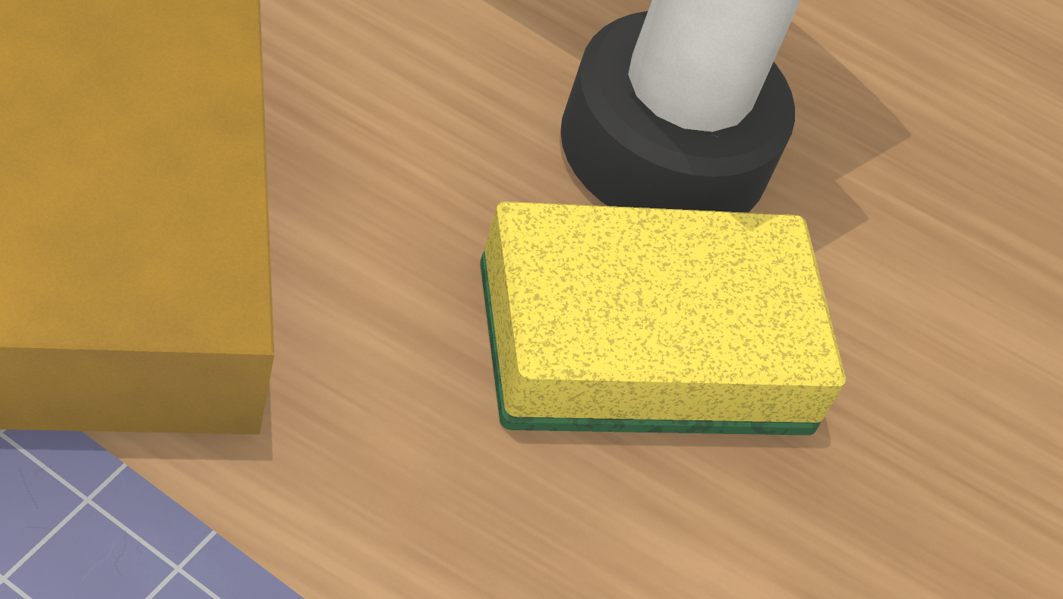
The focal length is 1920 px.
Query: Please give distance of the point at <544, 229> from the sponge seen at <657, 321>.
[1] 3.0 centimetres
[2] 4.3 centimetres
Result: 2
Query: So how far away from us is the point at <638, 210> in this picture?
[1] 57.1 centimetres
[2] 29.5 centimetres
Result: 1
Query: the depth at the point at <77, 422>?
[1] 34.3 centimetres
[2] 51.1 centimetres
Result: 2
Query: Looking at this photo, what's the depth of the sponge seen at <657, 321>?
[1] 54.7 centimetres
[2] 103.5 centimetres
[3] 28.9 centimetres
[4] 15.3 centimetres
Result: 1
